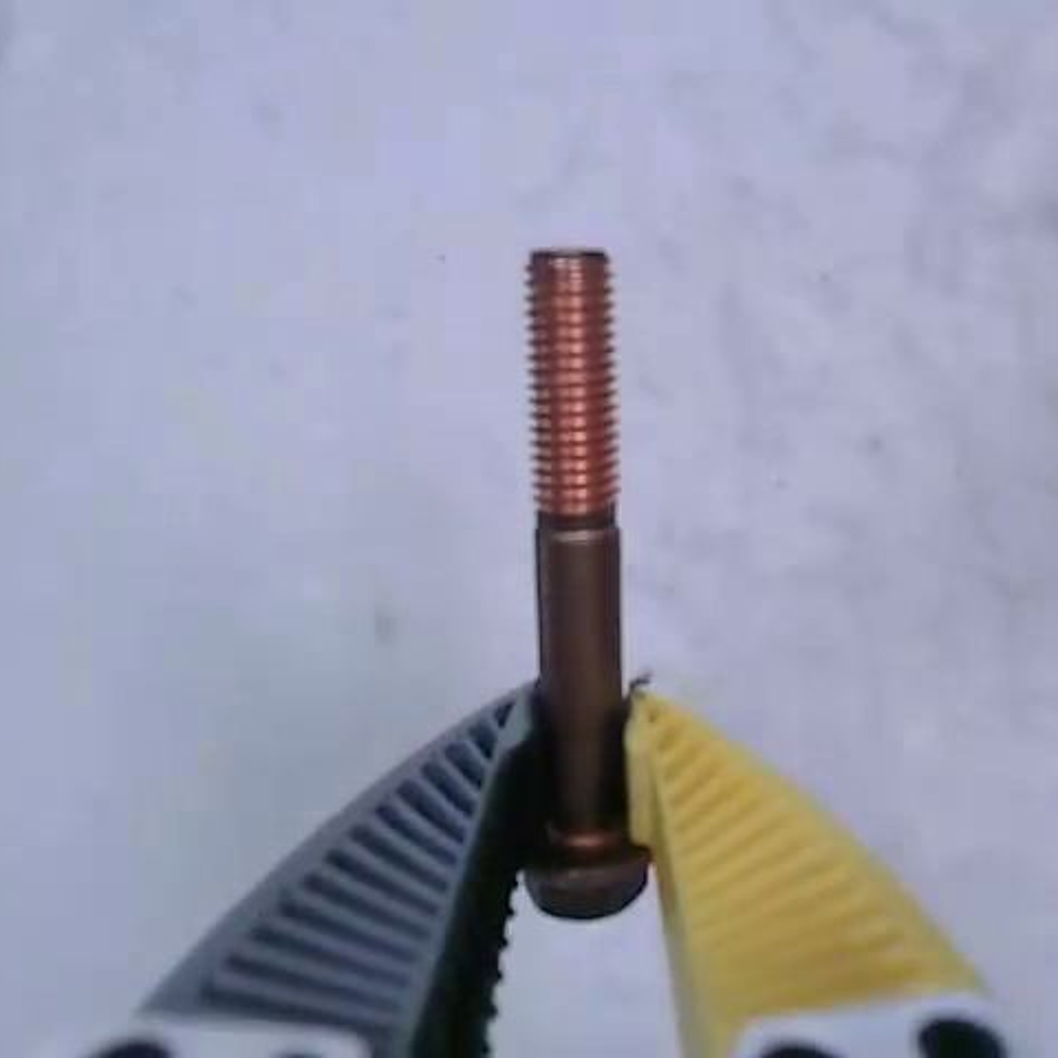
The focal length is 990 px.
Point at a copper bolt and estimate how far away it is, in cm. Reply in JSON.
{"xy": [571, 510], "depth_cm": 10.8}
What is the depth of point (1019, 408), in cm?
19.8
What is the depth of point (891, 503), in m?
0.207
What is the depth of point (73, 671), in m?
0.257
